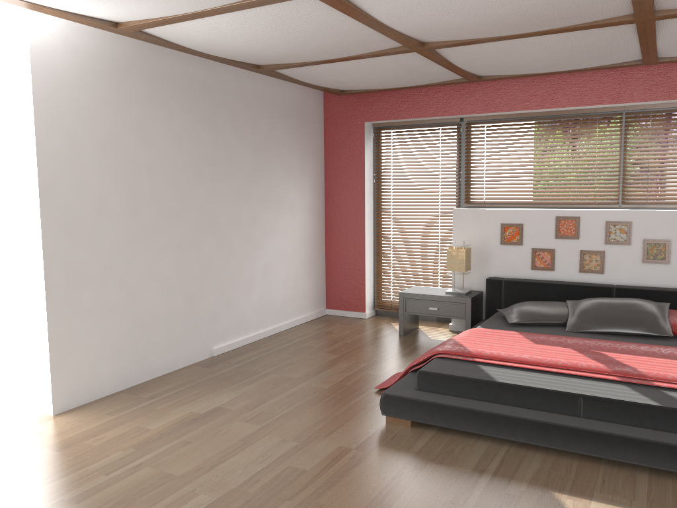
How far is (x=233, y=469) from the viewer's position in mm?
2952

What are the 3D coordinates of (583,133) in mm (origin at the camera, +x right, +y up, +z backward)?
(2245, 1100, -5373)

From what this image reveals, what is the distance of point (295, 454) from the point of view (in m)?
3.11

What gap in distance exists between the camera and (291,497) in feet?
8.77

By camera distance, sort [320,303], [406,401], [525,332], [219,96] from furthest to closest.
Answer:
1. [320,303]
2. [219,96]
3. [525,332]
4. [406,401]

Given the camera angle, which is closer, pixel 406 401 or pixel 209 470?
pixel 209 470

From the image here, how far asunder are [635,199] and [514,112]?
1324 millimetres

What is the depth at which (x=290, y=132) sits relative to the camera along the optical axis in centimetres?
585

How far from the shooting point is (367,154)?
6.25m

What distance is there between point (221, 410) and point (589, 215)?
11.5 feet

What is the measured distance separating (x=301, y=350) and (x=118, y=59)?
8.93ft

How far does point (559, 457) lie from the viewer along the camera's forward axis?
3049mm

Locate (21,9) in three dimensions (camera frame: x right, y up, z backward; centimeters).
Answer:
(-186, 143, -344)

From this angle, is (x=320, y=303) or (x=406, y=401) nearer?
(x=406, y=401)

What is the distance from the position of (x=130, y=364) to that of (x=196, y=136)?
1.83 m

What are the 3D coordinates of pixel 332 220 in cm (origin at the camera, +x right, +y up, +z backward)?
(-6, 37, -647)

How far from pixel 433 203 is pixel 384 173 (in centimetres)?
62

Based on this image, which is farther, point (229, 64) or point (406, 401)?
point (229, 64)

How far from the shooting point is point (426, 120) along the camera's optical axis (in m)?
6.00

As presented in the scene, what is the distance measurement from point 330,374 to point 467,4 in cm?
273

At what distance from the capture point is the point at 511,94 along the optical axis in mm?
5416

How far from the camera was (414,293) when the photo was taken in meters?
5.50

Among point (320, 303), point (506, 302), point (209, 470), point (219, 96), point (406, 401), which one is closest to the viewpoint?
point (209, 470)
